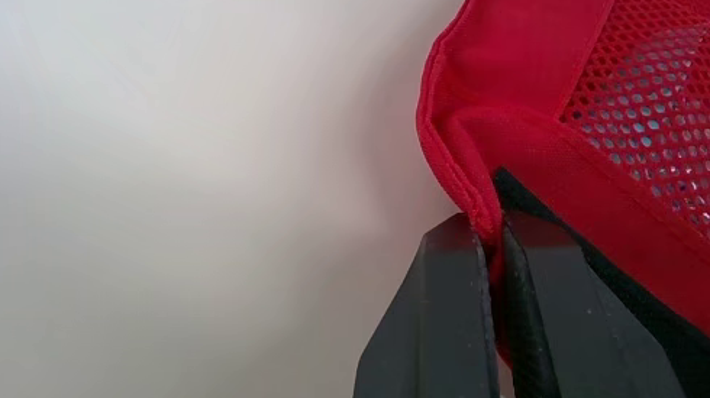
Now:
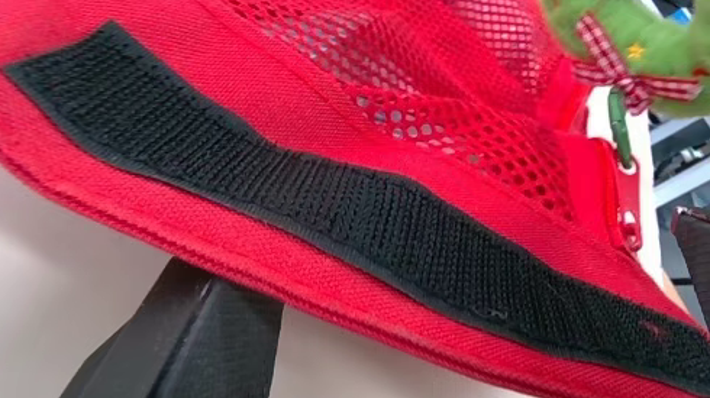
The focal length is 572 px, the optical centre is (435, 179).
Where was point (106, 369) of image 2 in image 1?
on the gripper
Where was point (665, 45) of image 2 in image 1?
out of view
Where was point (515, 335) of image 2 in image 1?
on the gripper
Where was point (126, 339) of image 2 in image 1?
on the gripper
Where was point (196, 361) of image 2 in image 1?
on the gripper
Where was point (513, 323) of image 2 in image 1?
on the gripper
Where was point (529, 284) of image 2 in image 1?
on the gripper
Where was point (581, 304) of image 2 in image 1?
on the gripper
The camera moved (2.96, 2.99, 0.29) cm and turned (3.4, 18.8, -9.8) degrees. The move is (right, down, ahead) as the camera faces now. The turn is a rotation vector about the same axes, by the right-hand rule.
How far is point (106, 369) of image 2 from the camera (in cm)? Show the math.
Same point in image 1: it moves with the camera, so can't triangulate
Estimated depth ≈ 5.9 cm
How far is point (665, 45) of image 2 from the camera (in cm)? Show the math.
Same point in image 1: out of view, so can't triangulate
Estimated depth ≈ 13.5 cm
